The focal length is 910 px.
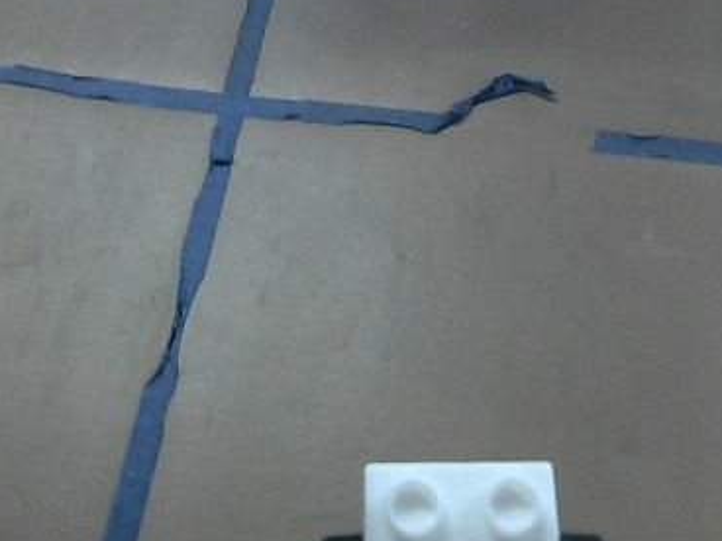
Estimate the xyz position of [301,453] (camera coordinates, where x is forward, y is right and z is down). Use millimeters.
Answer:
(278, -18, 56)

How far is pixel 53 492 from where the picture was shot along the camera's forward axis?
276 mm

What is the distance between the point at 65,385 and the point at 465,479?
0.587ft

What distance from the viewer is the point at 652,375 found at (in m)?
0.286

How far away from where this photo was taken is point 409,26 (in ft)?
1.180

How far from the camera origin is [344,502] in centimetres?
27.0

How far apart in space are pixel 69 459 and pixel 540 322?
15.3 cm

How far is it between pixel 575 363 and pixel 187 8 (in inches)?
8.20

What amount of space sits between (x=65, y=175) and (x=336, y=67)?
108mm

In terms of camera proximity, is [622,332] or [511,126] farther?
[511,126]

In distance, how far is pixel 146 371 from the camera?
0.293 meters

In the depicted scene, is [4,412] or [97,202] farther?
[97,202]

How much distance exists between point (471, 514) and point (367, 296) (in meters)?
0.158

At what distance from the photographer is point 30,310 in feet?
1.000

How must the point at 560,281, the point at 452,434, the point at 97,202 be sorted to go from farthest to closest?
the point at 97,202 > the point at 560,281 > the point at 452,434

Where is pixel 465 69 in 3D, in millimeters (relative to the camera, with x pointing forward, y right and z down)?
(348, 40, -77)

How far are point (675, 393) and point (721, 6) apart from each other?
0.558 feet

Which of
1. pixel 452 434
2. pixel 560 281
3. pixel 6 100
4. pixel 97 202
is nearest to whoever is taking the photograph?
pixel 452 434

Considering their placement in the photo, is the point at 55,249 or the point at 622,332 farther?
the point at 55,249

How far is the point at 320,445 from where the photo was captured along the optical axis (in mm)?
279

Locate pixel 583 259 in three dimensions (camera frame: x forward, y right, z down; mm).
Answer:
(307, 75, -4)

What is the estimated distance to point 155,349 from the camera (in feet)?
0.973

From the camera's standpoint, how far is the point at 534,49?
1.154ft
